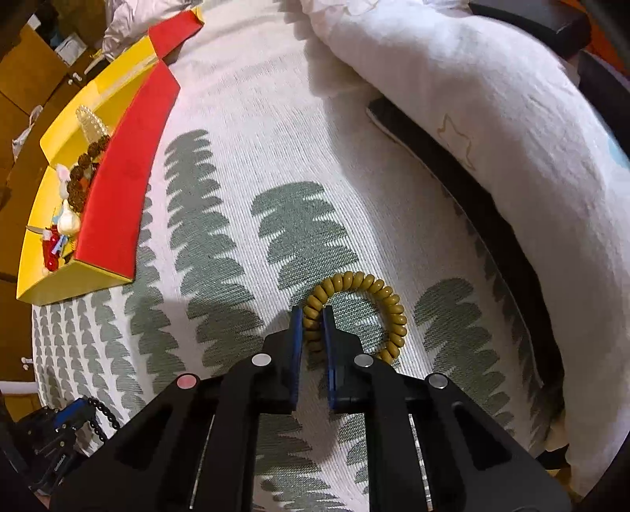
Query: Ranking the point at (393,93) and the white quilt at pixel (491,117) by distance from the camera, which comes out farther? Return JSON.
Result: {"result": "point at (393,93)"}
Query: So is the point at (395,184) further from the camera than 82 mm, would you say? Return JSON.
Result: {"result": true}
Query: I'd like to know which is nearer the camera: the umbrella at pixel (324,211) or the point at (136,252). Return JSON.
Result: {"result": null}
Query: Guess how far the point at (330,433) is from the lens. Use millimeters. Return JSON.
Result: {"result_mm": 110}
